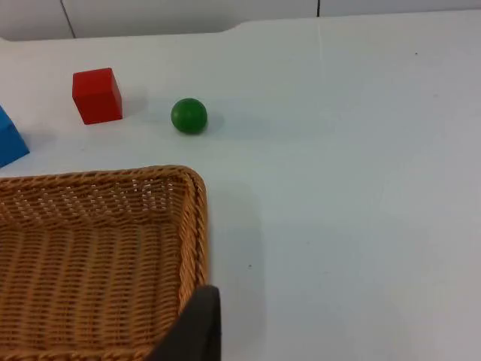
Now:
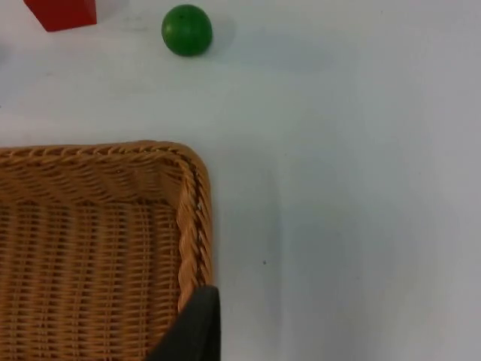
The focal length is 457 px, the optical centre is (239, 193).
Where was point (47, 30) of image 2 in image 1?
[85, 123]
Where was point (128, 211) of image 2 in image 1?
[140, 230]
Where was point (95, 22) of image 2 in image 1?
[121, 117]
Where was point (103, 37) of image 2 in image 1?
[126, 126]
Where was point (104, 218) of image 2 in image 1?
[120, 235]
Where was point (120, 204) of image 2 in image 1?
[134, 227]
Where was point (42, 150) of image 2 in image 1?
[80, 175]
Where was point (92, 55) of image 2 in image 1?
[117, 137]
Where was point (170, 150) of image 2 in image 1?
[176, 169]
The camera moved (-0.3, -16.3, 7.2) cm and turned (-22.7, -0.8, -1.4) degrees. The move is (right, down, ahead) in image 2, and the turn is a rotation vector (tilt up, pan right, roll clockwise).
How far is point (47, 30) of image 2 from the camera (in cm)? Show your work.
Same point in image 1: (85, 123)
Lens distortion: small
With the camera's turn undone = (85, 123) rotated by (22.7, 0.8, 1.4) degrees = (73, -90)
Shift in y = -90 - 30 = -120 px
Pixels from centre = -90 - 193 = -283 px
Depth = (focal length × move down - pixels from centre × move ahead) / shift = (457 × (-16.3) - (-283) × 7.2) / (-120) = (-7449.1 - (-2037.6)) / (-120) = -5411.5 / (-120) = 45.1 cm
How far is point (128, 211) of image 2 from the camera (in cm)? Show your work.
Same point in image 1: (140, 230)
Lens distortion: small
With the camera's turn undone = (140, 230) rotated by (22.7, 0.8, 1.4) degrees = (143, 42)
Shift in y = 42 - 211 = -169 px
Pixels from centre = 42 - 193 = -151 px
Depth = (focal length × move down - pixels from centre × move ahead) / shift = (457 × (-16.3) - (-151) × 7.2) / (-169) = (-7449.1 - (-1087.2)) / (-169) = -6361.9 / (-169) = 37.6 cm
